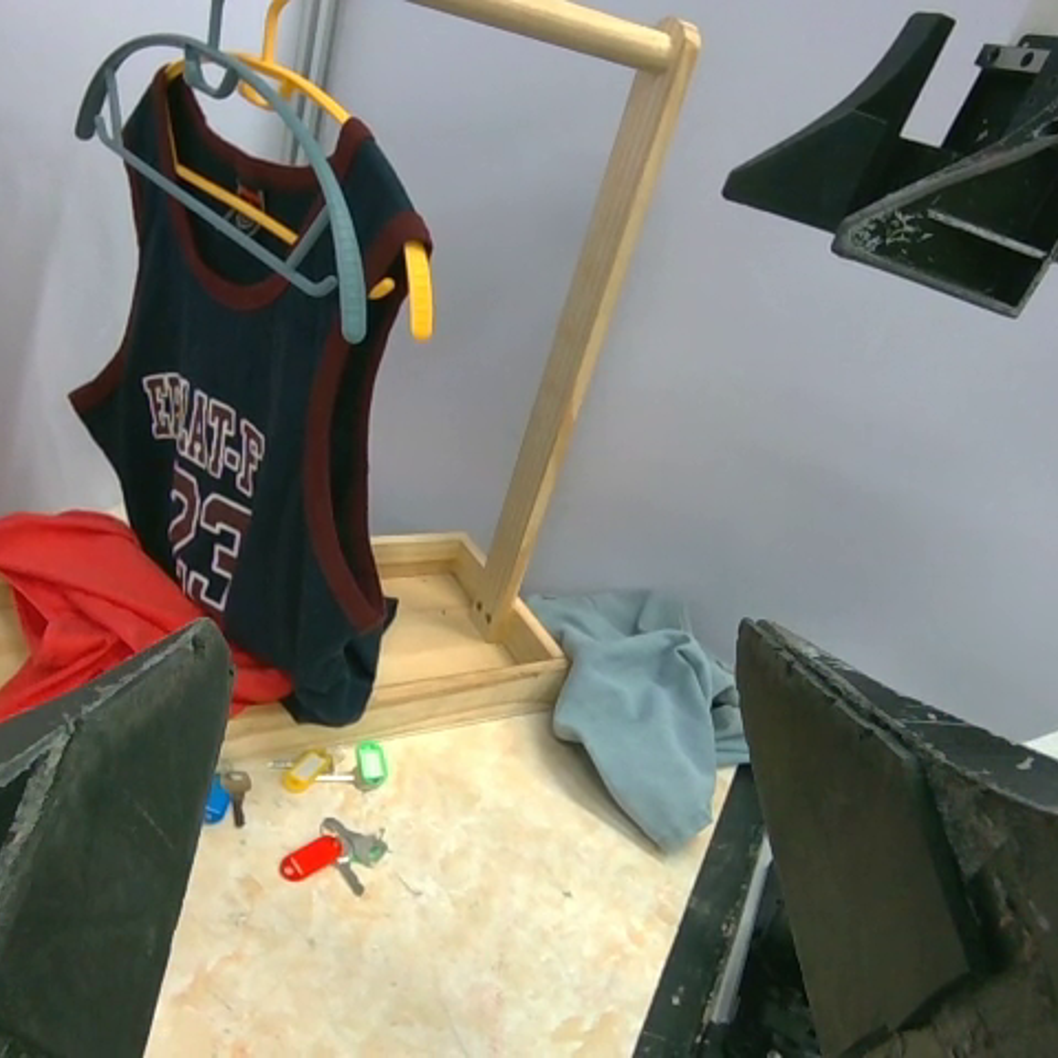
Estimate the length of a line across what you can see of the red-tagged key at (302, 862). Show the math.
Actual span ≈ 4.7 cm
Opposite edges: (281, 874), (340, 844)
Span in pixels = √((340 - 281)² + (874 - 844)²) = 66 px
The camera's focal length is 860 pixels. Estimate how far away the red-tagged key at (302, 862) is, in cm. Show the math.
Depth = focal length × actual span / span in pixels = 860 × 4.7 / 66 = 61.2 cm
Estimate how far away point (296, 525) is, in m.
0.56
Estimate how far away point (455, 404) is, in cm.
97.6
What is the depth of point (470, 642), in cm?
88.6
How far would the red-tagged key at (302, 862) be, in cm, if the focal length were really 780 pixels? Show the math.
Depth = focal length × actual span / span in pixels = 780 × 4.7 / 66 = 55.5 cm
